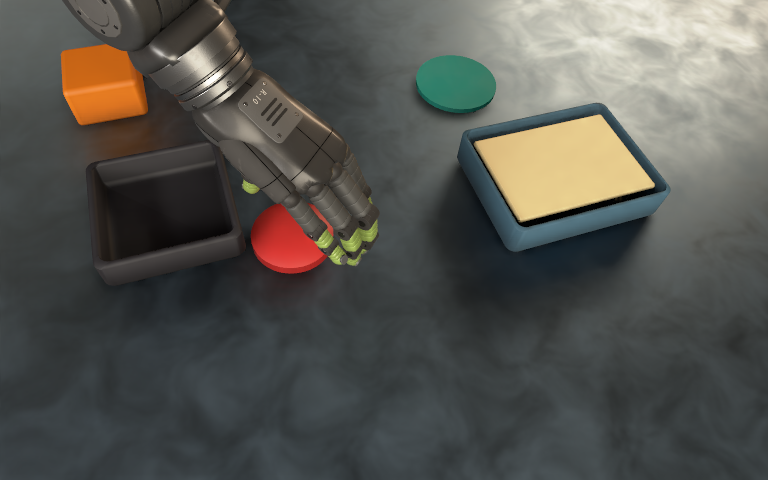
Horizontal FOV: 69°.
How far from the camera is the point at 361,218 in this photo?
0.444m

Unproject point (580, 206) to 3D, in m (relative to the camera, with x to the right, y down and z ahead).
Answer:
(0.196, -0.033, 0.562)

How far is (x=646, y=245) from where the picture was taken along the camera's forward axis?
0.582 metres

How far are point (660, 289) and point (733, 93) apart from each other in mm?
347

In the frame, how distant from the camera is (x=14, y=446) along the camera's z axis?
1.427ft

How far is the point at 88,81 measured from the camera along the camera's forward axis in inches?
23.40

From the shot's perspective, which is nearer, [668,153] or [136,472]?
[136,472]

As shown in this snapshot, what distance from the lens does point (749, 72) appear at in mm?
756

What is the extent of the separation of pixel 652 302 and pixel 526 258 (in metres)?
0.126

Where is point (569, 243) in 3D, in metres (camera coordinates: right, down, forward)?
(0.190, 0.004, 0.578)

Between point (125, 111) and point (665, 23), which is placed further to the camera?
point (665, 23)

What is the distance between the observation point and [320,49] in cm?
72.6

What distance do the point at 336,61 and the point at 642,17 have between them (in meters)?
0.454

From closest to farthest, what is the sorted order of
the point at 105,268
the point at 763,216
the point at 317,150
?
the point at 317,150 → the point at 105,268 → the point at 763,216

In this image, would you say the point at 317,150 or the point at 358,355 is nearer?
the point at 317,150

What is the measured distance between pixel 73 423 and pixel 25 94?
16.00 inches

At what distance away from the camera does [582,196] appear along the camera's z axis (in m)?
0.566

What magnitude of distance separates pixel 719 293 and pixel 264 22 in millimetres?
629

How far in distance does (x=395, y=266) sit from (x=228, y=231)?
0.548 ft

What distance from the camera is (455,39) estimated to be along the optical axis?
2.479 feet

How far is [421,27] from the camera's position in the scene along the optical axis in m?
0.766

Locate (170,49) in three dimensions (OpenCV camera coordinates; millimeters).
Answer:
(-135, -121, 357)

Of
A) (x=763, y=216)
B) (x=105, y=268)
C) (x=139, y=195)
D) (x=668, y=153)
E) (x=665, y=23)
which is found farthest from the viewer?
(x=665, y=23)
